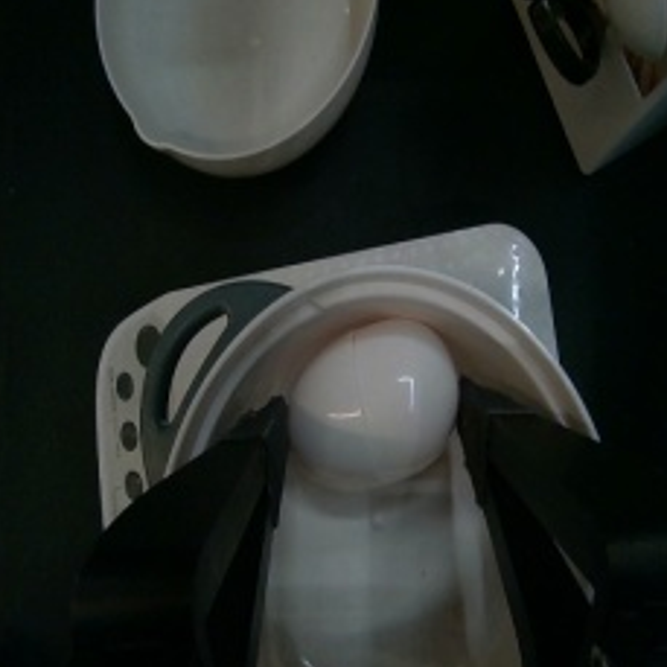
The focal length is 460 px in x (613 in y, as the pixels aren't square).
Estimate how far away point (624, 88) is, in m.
0.157
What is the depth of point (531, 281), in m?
0.167
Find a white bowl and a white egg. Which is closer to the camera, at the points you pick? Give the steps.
White bowl: at (234, 68), depth ≈ 20.2 cm
White egg: at (371, 417), depth ≈ 12.2 cm
Depths: 12.2 < 20.2
Closer: white egg
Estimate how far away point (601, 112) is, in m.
0.173
